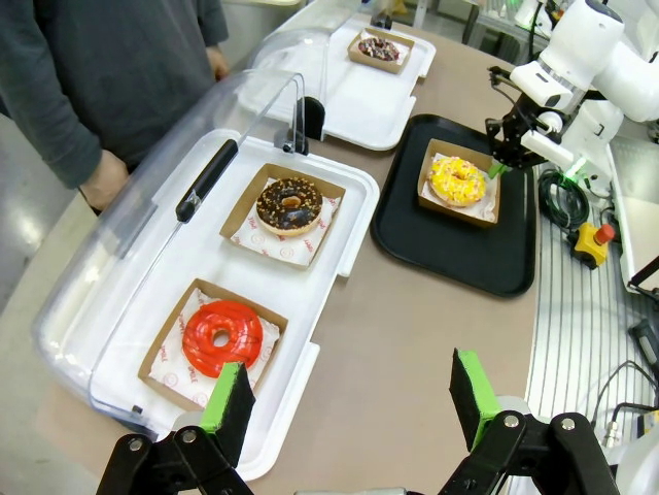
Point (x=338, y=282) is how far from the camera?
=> 49 centimetres
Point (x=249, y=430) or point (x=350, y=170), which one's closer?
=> point (x=249, y=430)
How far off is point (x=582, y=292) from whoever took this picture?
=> 69 centimetres
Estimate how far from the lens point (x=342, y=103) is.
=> 69 centimetres
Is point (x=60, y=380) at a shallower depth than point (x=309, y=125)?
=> yes
